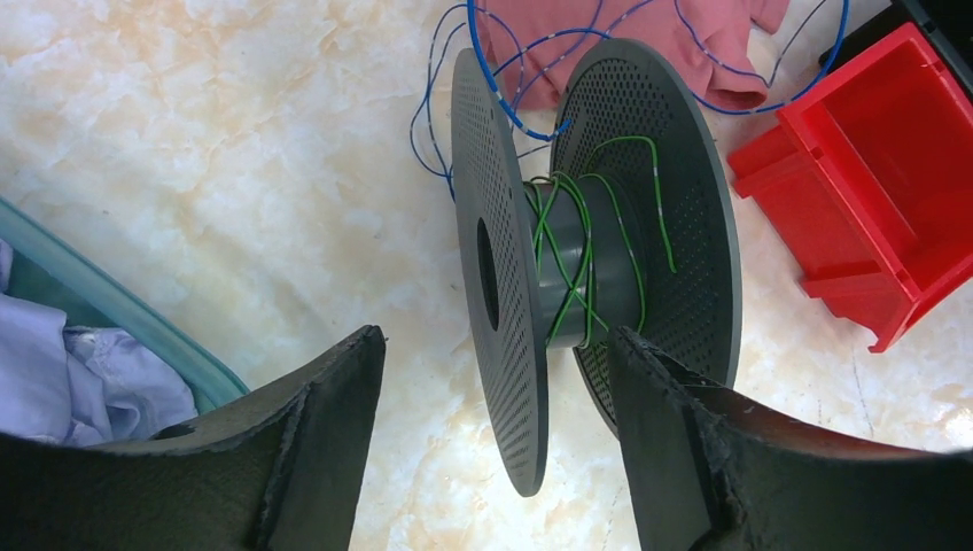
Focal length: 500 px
(1) Is the spool located at x=627, y=96 or the pink cloth located at x=738, y=94 located farther from the gripper's fingertips?
Solution: the pink cloth
(2) Direction check: does moving the spool located at x=627, y=96 to the red plastic bin located at x=882, y=114 mean going left or right in the image?
Solution: right
(3) Does the gripper overshoot the red plastic bin located at x=882, y=114 with its fingertips when it advances 400 mm in its pointing direction? Write 1 for yes and 0 for no.
Solution: 1
